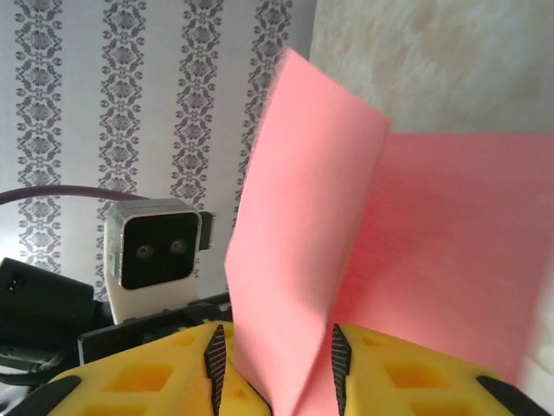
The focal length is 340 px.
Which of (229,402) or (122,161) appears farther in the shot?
(122,161)

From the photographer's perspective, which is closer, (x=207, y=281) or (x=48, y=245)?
(x=48, y=245)

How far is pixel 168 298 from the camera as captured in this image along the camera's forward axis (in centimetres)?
20.0

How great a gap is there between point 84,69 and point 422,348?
2.336 ft

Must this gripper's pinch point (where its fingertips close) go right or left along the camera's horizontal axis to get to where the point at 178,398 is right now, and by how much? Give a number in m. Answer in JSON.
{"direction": "left", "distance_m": 0.018}

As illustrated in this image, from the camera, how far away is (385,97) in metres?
0.37

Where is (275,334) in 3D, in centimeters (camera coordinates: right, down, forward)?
(-0.1, 4.4, 12.1)

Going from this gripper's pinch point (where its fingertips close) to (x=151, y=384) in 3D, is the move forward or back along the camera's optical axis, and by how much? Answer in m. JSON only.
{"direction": "back", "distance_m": 0.022}

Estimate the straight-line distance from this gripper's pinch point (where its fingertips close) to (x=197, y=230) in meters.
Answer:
0.11

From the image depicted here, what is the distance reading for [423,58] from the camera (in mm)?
308

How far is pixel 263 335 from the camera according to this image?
0.415 feet

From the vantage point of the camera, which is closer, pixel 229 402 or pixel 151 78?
pixel 229 402

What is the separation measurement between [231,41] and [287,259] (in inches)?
25.46

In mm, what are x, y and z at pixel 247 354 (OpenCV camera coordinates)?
(-12, 58, 138)

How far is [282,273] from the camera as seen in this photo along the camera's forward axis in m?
0.11

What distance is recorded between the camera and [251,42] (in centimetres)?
65.7

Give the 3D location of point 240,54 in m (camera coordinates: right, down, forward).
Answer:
(-0.072, -0.305, 0.657)

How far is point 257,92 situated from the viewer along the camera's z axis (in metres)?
0.68

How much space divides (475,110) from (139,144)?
582mm

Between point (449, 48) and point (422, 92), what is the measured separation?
1.62 inches

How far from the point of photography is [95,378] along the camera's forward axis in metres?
0.06

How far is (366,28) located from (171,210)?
0.37 metres

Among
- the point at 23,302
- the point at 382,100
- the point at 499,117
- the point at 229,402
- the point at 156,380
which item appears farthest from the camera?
the point at 382,100

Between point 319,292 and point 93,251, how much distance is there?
66.7 centimetres

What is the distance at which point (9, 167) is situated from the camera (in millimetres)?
595

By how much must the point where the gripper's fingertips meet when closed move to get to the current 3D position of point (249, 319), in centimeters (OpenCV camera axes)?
(-1.1, 0.6, 3.7)

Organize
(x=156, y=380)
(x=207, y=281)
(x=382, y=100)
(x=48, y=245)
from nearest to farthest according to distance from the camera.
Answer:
(x=156, y=380) < (x=382, y=100) < (x=48, y=245) < (x=207, y=281)
